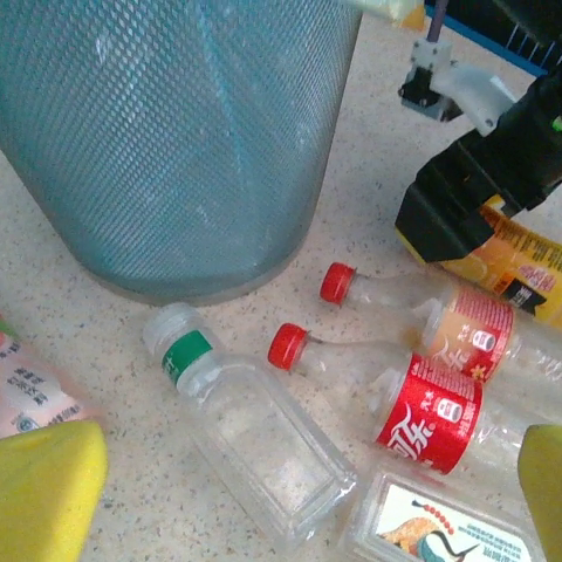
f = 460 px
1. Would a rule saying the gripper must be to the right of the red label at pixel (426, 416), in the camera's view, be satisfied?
no
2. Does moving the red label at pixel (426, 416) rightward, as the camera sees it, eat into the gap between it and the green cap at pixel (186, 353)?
no
